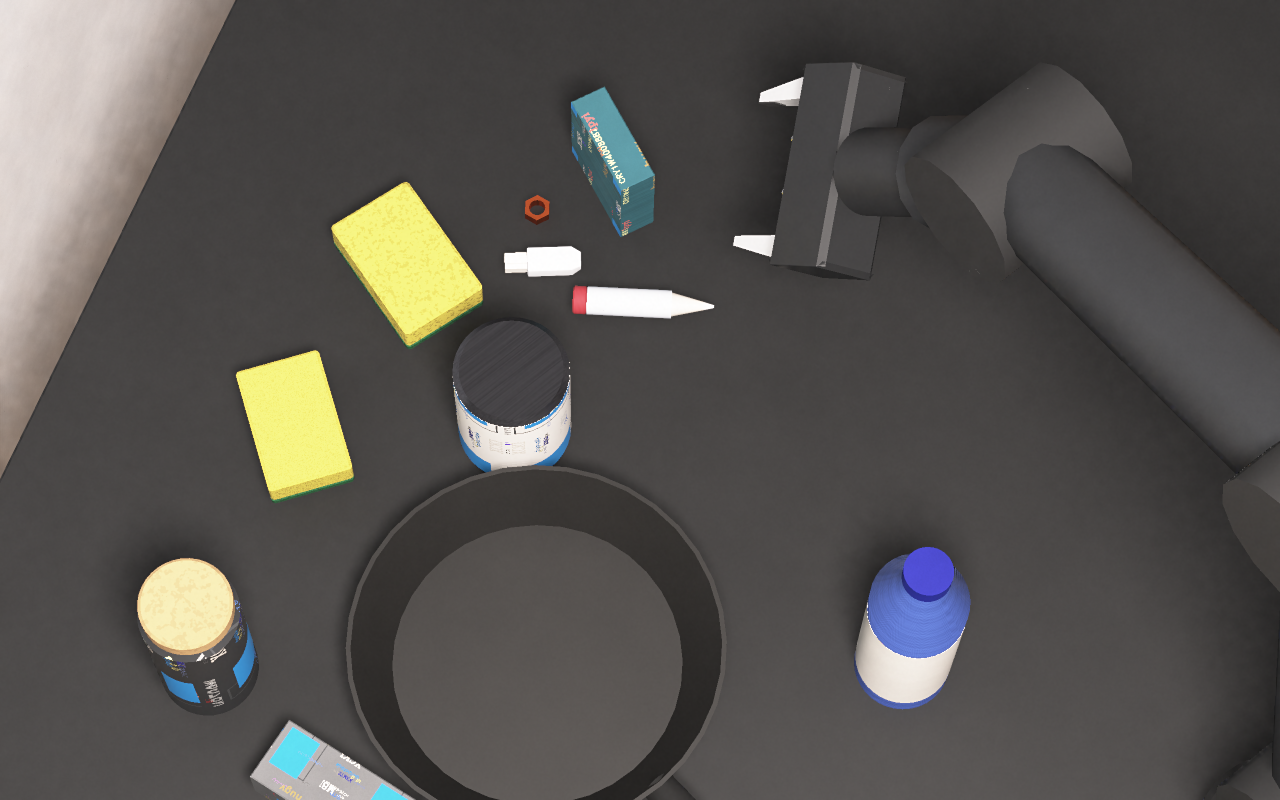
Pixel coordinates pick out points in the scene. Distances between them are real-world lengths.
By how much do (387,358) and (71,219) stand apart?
0.483 m

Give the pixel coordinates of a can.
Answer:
(512, 395)

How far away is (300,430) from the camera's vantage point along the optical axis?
7.334 feet

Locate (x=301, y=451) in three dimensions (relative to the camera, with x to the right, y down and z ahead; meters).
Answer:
(-0.219, 0.033, 2.230)

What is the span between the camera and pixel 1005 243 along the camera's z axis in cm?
194.7

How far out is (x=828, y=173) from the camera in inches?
82.74

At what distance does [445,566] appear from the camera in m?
2.229

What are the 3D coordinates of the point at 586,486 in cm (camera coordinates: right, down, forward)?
(-3.4, 5.6, 221.4)

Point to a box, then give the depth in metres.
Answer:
(612,161), 2.249 metres

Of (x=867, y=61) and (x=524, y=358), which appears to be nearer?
(x=524, y=358)

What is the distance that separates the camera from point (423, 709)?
7.203ft

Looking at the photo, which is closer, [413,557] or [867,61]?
[413,557]

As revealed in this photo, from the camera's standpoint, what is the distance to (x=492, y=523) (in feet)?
7.325

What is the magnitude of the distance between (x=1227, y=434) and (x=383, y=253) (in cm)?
71.1

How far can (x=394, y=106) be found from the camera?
234.8 cm

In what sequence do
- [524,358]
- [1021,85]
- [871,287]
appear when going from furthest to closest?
[871,287] → [524,358] → [1021,85]

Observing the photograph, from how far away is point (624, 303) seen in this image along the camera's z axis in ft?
7.480

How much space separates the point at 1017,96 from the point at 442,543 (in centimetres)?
50.4

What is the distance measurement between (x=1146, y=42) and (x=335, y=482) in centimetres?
63.7
